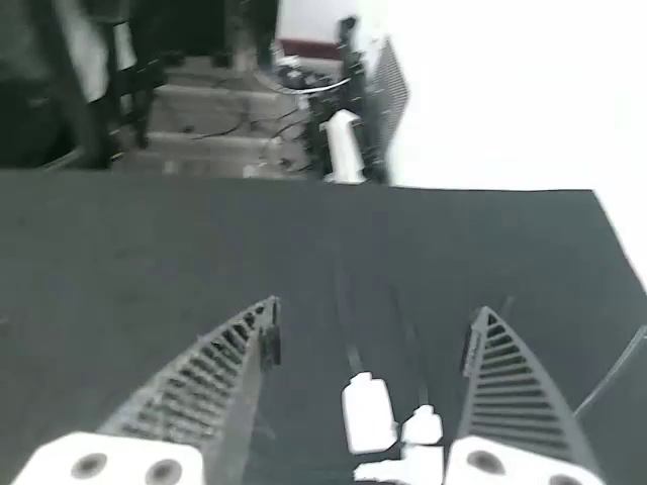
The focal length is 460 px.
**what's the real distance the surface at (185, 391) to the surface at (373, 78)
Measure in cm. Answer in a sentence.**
A straight line from the surface at (185, 391) to the surface at (373, 78) would be 161.7 cm long.

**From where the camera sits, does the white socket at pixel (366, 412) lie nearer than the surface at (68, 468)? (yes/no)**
no

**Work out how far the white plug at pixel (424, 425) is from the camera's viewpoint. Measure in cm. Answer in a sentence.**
The z-distance from the camera to the white plug at pixel (424, 425) is 38.1 cm.

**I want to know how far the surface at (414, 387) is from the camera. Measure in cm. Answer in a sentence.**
In this image, the depth of the surface at (414, 387) is roughly 40.1 cm.

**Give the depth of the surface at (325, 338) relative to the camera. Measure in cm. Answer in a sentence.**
In camera coordinates, the surface at (325, 338) has a depth of 41.4 cm.

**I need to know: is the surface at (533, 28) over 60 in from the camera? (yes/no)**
no

